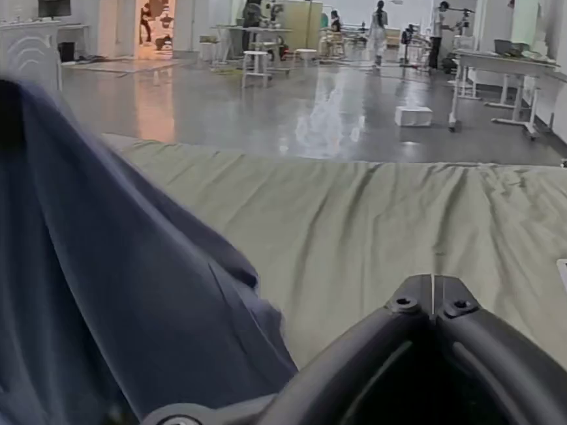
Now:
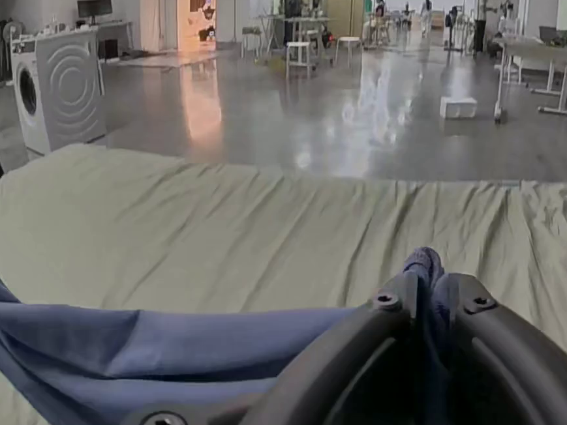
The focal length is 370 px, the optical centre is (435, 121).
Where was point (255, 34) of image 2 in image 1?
[212, 43]
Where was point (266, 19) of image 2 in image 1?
[223, 28]
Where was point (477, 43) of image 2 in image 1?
[432, 60]
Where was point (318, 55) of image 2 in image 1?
[274, 67]
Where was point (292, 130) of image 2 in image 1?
[248, 135]
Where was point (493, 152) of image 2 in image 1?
[448, 158]
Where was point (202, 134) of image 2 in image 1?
[157, 136]
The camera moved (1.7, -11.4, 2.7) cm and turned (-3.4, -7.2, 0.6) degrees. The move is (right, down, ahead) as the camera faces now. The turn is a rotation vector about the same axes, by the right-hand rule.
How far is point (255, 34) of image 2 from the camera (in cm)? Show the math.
Same point in image 1: (212, 43)
Lens distortion: too large to triangulate
Depth ≈ 587.2 cm
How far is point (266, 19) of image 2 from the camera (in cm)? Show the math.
Same point in image 1: (223, 28)
Lens distortion: too large to triangulate
Depth ≈ 624.7 cm
